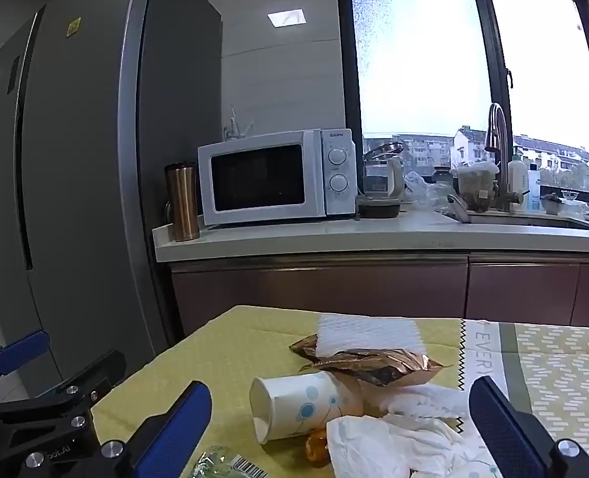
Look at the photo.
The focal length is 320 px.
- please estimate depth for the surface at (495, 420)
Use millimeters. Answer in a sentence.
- The distance between the camera and the surface at (495, 420) comes out to 70 millimeters.
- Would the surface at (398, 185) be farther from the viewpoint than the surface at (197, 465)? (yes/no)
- Yes
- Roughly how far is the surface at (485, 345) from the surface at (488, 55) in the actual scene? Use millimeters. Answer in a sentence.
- The surface at (488, 55) lies at a distance from the surface at (485, 345) of about 1444 millimeters.
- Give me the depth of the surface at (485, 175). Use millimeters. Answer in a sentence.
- The surface at (485, 175) appears at a camera distance of 995 millimeters.
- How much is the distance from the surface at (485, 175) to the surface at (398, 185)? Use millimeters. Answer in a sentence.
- The surface at (485, 175) and the surface at (398, 185) sit about 344 millimeters from each other.
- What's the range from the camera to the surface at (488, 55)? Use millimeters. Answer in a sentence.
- From where the picture was taken, the surface at (488, 55) is about 1103 millimeters away.
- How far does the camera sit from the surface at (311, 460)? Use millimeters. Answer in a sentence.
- The surface at (311, 460) has a depth from the camera of 189 millimeters.
